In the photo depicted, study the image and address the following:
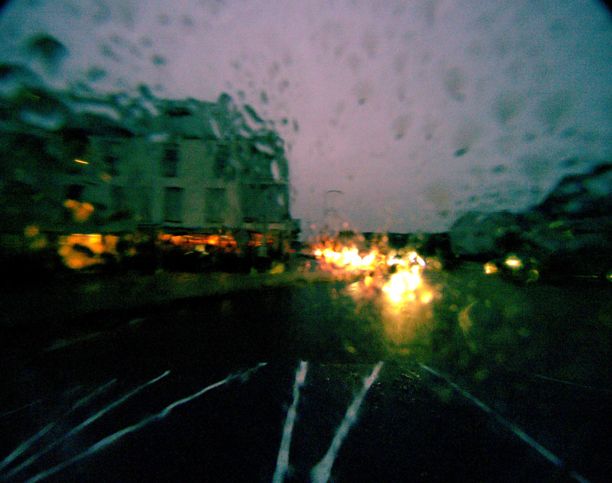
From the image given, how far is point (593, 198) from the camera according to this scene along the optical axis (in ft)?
95.0

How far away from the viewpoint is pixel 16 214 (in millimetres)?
14684

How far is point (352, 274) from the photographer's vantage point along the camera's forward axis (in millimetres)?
13929

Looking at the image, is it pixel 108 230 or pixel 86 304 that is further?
pixel 108 230

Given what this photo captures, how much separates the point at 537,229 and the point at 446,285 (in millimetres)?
39308

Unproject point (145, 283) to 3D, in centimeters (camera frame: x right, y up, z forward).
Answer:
(-689, -182, 970)

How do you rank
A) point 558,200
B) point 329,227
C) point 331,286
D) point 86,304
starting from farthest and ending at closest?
point 558,200 > point 329,227 > point 331,286 > point 86,304

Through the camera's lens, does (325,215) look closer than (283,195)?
No

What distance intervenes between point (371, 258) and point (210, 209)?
16997 millimetres

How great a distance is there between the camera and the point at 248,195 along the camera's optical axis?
52.1 ft

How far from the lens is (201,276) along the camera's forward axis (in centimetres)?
1240

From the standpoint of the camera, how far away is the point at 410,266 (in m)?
16.4

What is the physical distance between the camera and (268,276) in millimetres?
11997

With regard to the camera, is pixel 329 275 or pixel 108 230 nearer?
pixel 329 275

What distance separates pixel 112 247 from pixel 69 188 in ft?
17.0

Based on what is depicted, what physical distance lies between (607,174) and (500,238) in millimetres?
14560

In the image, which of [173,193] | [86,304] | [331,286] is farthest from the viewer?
[173,193]

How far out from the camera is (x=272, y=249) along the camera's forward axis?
17.4 meters

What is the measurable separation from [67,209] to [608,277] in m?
29.3

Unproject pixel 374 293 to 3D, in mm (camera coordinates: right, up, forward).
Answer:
(2460, -1882, 8197)

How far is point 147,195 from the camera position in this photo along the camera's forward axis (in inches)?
621

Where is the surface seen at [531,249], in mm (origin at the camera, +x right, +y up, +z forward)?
(41715, -1513, 42564)

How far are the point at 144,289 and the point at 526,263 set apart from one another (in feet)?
50.9
